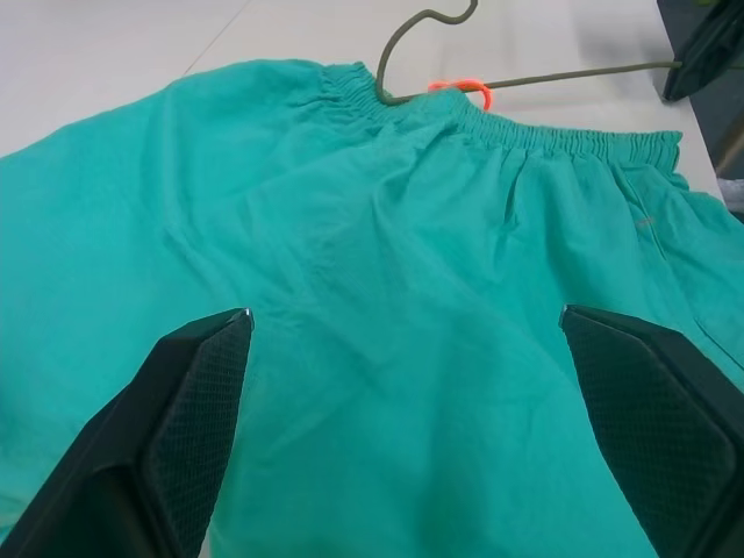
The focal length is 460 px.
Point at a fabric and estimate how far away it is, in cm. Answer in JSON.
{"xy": [407, 247], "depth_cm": 22.3}
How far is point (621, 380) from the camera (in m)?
0.08
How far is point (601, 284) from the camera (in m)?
0.21
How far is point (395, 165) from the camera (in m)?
0.25
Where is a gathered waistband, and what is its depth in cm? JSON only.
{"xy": [347, 80], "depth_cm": 30.2}
